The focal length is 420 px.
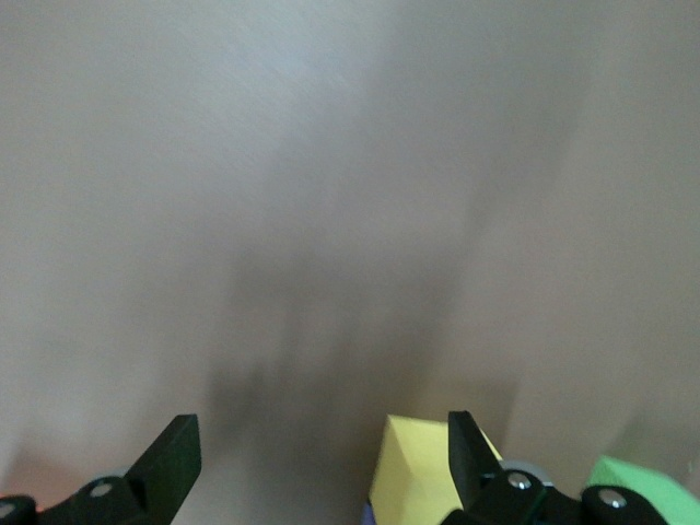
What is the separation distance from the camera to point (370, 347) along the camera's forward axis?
259mm

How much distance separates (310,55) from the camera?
0.747ft

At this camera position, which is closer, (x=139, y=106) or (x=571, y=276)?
(x=139, y=106)

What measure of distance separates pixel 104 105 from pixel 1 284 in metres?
0.115

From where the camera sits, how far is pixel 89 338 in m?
0.241

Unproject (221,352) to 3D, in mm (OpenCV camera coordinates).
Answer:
(-78, 52, 250)

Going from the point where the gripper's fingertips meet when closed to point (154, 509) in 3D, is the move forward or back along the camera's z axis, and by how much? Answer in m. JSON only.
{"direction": "back", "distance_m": 0.049}

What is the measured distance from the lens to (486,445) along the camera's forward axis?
0.122m

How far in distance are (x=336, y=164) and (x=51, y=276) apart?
17.0 cm

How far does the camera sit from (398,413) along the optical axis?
0.268 meters

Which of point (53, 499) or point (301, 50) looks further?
point (53, 499)

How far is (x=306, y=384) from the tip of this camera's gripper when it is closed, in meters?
0.097

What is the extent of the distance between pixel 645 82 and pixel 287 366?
27.3cm

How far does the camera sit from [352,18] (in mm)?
227

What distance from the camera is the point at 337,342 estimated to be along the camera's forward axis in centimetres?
25.6

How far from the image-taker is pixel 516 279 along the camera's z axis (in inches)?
10.27

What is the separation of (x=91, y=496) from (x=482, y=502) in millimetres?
92

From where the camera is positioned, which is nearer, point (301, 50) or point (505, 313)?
point (301, 50)

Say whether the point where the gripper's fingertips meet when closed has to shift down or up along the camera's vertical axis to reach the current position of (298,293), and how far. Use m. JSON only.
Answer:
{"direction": "up", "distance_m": 0.043}

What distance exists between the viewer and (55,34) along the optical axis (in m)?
0.214

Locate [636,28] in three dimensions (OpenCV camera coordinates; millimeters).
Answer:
(164, -137, 243)

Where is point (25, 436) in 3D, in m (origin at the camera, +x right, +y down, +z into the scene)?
(-0.193, 0.102, 0.248)

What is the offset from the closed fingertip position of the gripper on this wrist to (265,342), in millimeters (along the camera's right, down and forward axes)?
(-41, -13, 88)

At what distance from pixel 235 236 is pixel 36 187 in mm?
108

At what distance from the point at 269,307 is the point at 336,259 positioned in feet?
0.158
